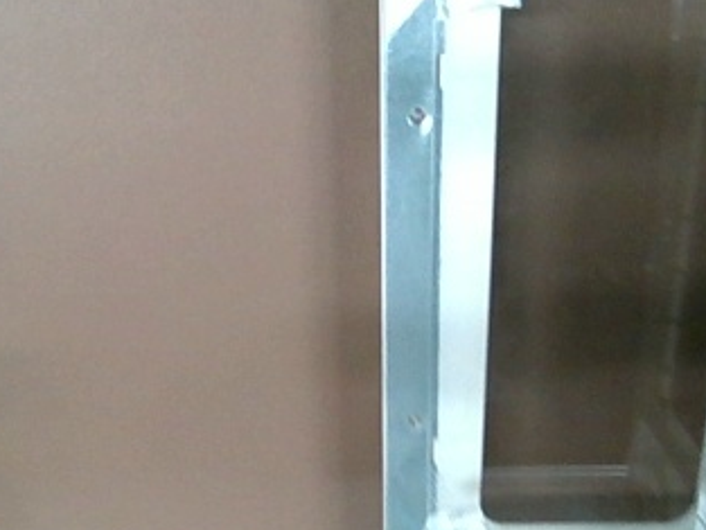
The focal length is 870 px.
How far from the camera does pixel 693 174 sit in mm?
365

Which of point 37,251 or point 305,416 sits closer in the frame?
point 37,251

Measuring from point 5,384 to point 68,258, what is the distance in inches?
2.66

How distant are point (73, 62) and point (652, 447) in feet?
0.990

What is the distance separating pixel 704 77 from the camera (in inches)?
13.90

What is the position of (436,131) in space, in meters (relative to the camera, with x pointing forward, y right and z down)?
(0.315, 0.029, -0.047)

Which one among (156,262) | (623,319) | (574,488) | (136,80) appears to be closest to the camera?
(136,80)

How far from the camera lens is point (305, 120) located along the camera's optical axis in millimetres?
346

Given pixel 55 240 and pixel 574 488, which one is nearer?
pixel 55 240

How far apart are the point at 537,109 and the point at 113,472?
0.794 ft

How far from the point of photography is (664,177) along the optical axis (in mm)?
364

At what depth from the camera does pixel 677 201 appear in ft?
1.207

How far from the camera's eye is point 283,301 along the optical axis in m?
0.369

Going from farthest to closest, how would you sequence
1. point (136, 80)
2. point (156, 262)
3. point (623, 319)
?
point (623, 319) > point (156, 262) > point (136, 80)

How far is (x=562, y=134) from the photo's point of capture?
1.167 feet

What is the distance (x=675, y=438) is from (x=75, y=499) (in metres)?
0.276

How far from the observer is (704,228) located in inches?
14.66

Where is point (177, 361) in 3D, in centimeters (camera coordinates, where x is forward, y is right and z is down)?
(37.3, -7.7, 4.2)

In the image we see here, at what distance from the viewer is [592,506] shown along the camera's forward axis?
1.299ft

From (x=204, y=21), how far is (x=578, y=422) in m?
0.237

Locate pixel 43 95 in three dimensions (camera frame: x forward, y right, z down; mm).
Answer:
(334, -121, -67)

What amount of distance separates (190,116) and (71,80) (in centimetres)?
4.8
